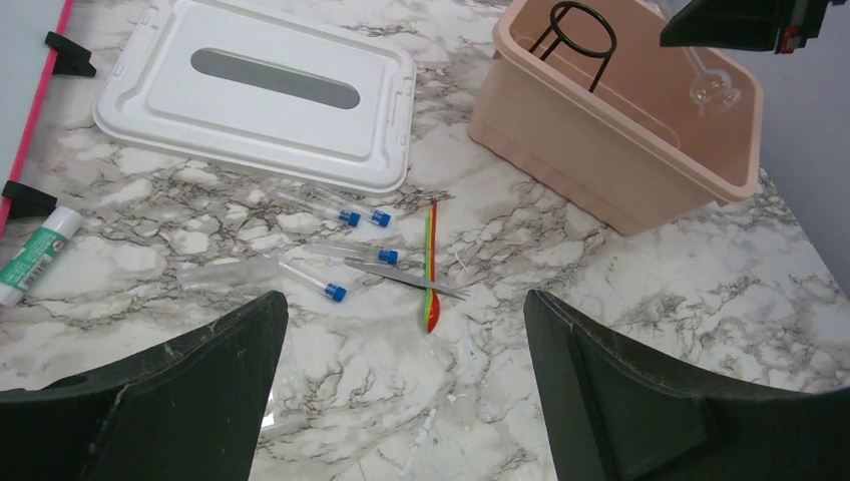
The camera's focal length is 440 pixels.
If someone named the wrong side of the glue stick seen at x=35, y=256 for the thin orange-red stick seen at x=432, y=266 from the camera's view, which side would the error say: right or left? left
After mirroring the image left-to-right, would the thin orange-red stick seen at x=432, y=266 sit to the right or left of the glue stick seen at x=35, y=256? left
